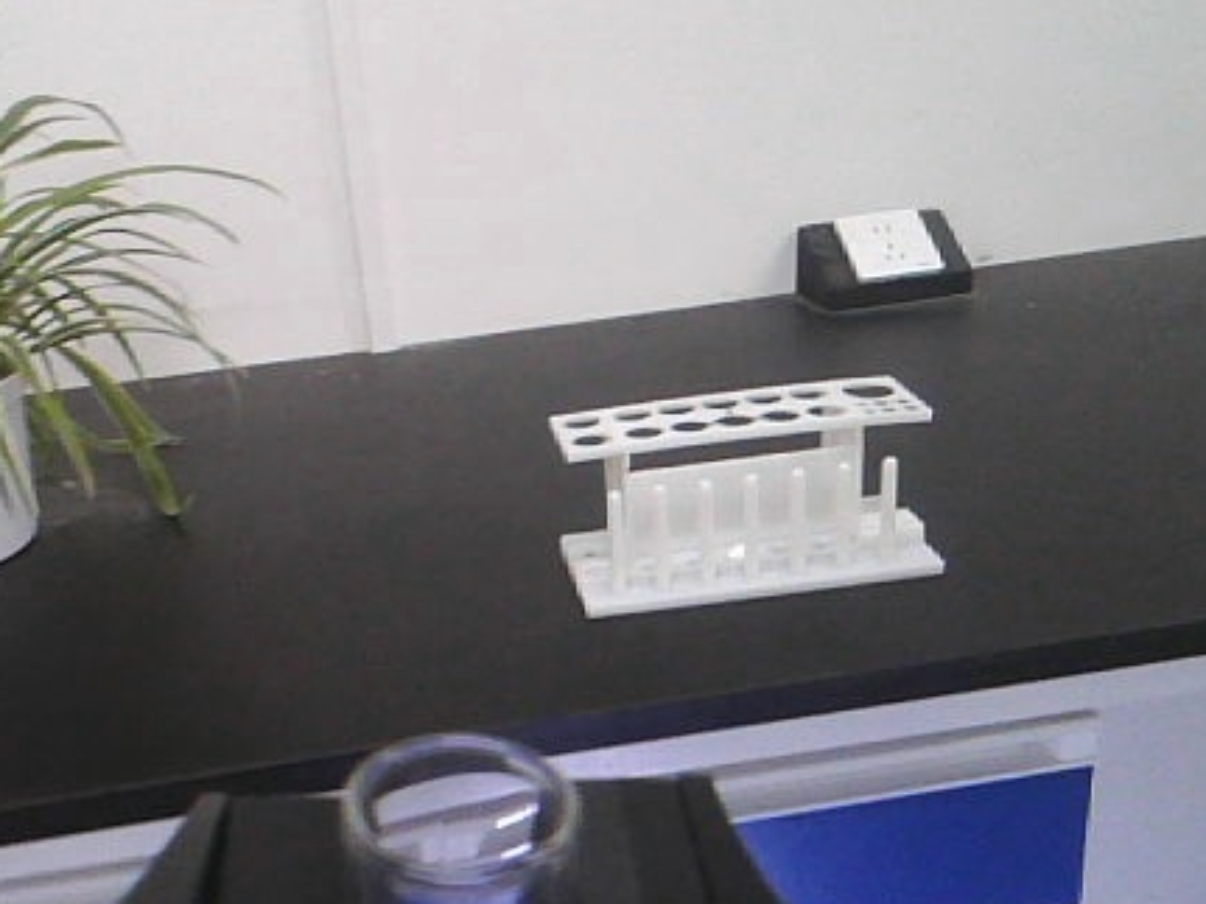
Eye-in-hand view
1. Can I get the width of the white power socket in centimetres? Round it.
Maybe 8 cm.
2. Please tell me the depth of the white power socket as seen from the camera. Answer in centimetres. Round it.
It's about 136 cm away.
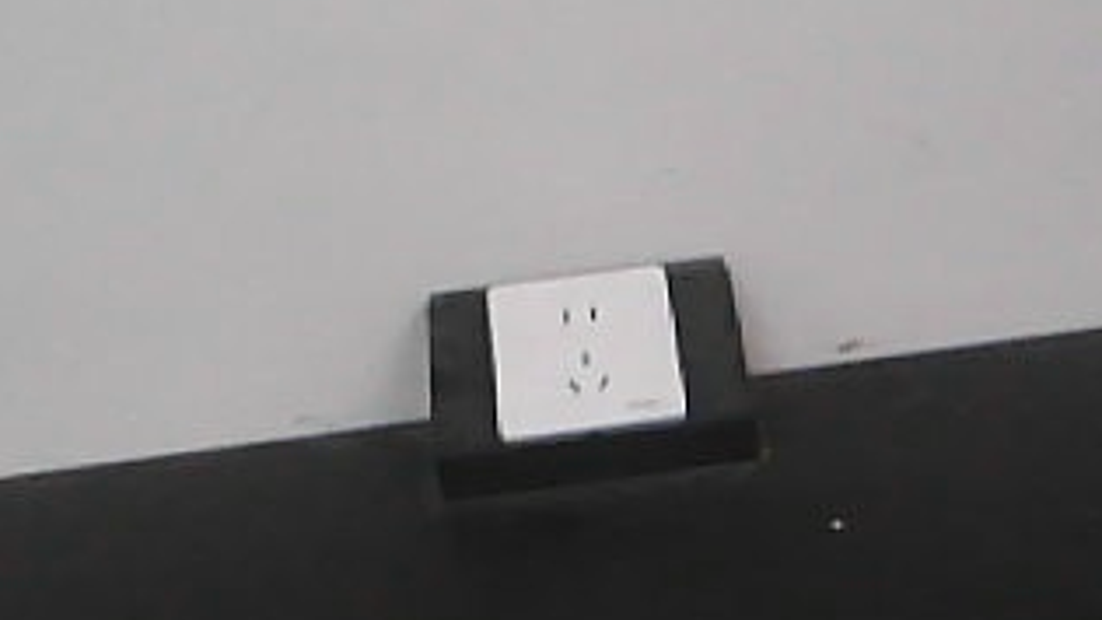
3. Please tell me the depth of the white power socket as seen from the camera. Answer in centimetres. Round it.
It's about 79 cm away.
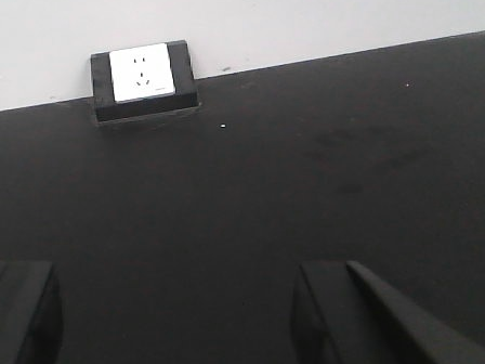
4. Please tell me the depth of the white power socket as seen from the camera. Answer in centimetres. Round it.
It's about 76 cm away.
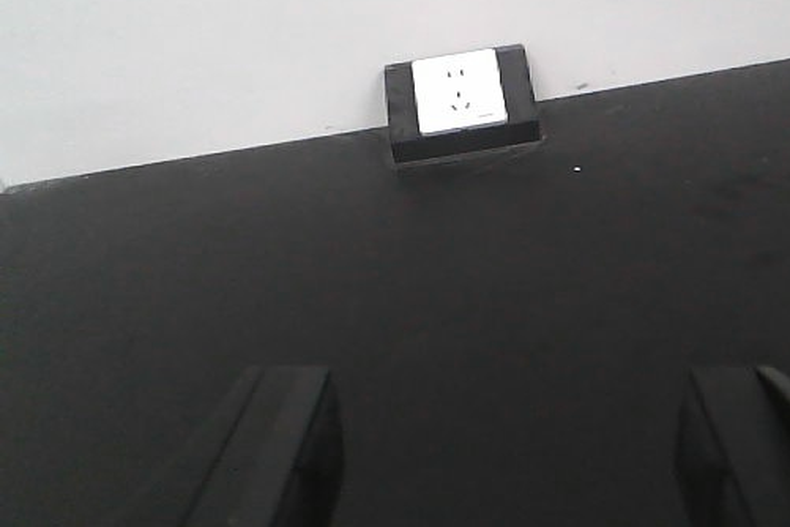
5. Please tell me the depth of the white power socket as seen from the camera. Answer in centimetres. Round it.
It's about 76 cm away.
